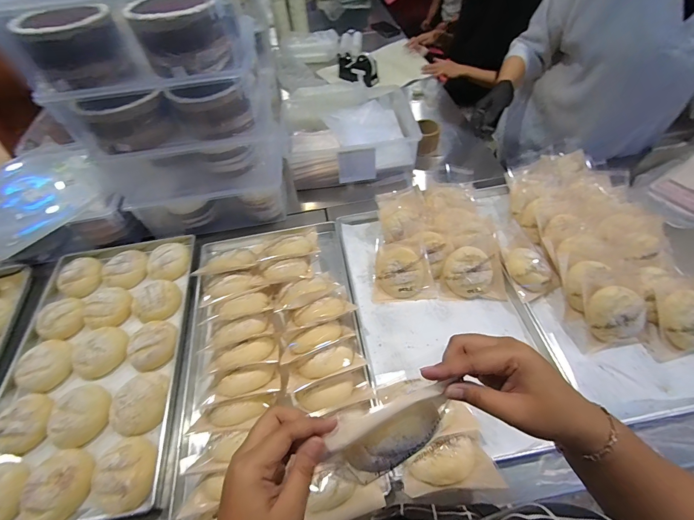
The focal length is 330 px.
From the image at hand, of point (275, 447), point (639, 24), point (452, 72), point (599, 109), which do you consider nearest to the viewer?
point (275, 447)

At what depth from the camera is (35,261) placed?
0.836 m

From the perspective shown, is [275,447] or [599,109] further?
[599,109]

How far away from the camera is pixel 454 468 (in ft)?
1.509

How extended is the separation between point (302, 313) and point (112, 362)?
388mm

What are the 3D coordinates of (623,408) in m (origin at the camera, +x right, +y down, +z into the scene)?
(0.462, 0.249, 0.554)

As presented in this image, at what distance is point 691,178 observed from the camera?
2.793 ft

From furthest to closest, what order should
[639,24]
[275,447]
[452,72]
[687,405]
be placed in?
[452,72]
[639,24]
[687,405]
[275,447]

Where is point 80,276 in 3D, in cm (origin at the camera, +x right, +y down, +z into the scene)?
(-60.8, 3.8, 75.6)

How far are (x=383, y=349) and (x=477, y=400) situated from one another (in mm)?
377

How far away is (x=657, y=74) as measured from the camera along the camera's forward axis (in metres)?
0.724

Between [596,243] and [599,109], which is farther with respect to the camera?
[599,109]

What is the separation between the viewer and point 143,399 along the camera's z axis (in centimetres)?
57.2

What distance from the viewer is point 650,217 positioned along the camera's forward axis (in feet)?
2.210

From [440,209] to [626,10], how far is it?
0.552 meters

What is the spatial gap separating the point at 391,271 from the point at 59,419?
648 millimetres

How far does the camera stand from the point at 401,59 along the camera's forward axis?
132.4 centimetres

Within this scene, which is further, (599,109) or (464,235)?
(599,109)

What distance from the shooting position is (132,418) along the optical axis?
1.849ft

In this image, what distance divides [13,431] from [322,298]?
0.564 metres

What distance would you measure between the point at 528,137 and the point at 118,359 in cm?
118.1

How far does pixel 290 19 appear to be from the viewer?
56.66 inches

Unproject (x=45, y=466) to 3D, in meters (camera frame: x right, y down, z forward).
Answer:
(-0.472, 0.323, 0.518)
